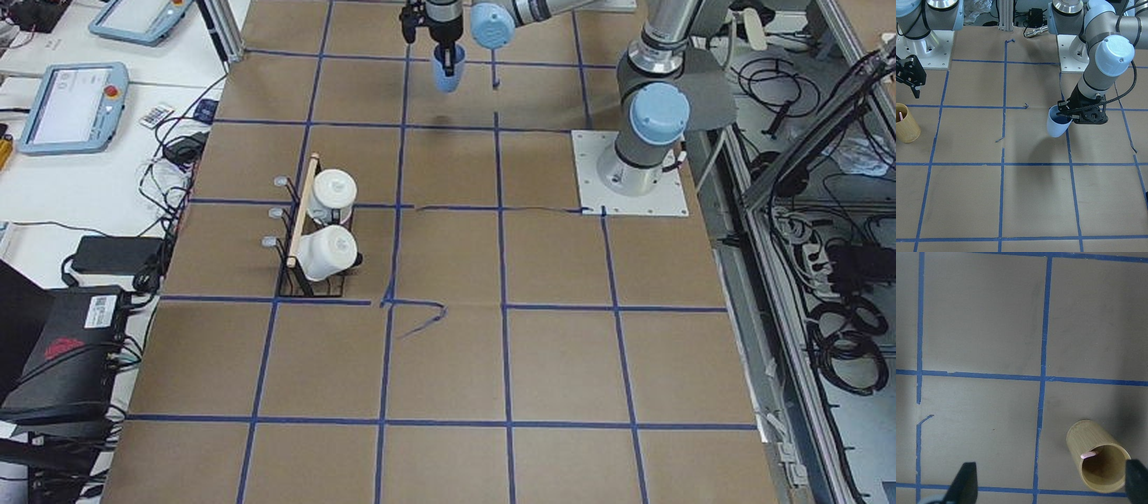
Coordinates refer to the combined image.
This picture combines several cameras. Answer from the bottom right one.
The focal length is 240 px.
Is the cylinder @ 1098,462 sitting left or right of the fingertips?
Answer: right
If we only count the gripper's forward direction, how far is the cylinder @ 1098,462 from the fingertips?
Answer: about 0.295 metres
